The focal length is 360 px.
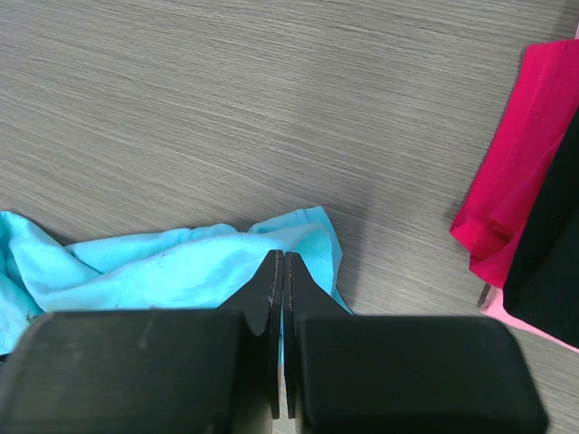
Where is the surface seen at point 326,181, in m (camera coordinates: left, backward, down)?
(-0.029, -0.291, -0.029)

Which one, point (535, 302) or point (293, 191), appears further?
point (293, 191)

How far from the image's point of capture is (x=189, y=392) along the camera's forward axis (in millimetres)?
30

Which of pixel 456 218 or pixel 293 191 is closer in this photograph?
pixel 456 218

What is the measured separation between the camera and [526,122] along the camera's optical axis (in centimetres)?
23.6

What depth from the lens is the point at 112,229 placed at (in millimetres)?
351

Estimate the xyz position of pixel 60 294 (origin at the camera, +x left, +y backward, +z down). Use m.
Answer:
(0.217, -0.330, 0.073)

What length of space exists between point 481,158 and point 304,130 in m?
0.137

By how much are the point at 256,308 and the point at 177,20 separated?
1.083ft

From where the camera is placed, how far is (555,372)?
0.815 ft

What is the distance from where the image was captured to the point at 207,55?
31.8 centimetres

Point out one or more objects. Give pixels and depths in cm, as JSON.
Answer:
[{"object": "folded magenta t-shirt", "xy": [520, 154], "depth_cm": 23.2}]

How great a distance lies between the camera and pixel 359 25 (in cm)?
28.0

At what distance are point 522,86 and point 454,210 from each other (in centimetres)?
9.6

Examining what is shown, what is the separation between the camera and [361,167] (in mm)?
283

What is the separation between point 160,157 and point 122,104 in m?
0.069

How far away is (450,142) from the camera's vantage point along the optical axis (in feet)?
0.867

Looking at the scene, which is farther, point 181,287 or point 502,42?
point 181,287
